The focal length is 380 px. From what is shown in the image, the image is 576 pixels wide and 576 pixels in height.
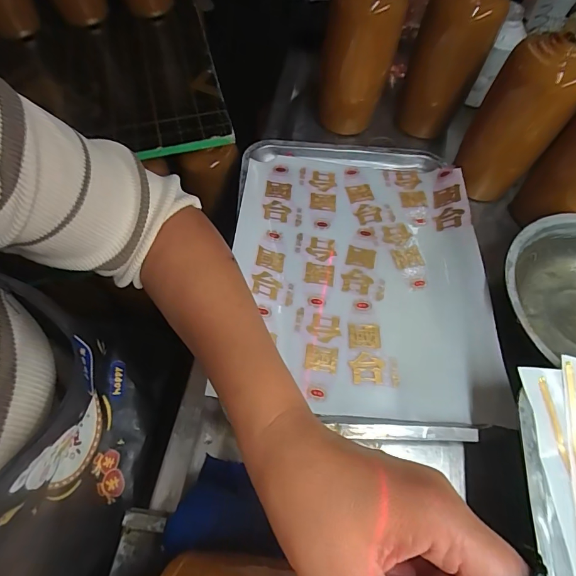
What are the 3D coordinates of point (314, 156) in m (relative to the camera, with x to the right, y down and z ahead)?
(0.033, -0.166, 0.483)

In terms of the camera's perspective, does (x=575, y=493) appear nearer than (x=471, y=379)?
Yes

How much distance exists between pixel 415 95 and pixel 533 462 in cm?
46.0

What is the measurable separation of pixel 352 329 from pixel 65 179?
0.269 meters

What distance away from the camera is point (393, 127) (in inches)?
21.86

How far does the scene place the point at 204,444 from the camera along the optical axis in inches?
12.57

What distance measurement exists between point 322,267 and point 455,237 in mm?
153

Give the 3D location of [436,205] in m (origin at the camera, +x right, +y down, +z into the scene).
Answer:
(0.178, -0.099, 0.458)

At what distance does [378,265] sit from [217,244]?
194 mm

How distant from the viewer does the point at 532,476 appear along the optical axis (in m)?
0.264

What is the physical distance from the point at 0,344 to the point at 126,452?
0.152 meters

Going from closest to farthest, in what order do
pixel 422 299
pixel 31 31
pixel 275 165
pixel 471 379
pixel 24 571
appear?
pixel 24 571 < pixel 471 379 < pixel 422 299 < pixel 275 165 < pixel 31 31

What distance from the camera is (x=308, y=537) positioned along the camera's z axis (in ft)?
0.501

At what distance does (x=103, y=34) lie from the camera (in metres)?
0.669

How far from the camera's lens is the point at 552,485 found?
0.267 meters

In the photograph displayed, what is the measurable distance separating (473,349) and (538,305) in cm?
9.3

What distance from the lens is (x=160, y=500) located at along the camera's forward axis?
0.297 m

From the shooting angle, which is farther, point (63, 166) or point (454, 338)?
point (454, 338)

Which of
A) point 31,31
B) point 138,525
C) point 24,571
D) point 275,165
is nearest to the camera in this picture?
point 24,571

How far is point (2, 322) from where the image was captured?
8.50 inches

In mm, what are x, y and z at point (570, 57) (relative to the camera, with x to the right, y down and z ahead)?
(258, -210, 348)

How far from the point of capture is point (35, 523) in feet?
0.791
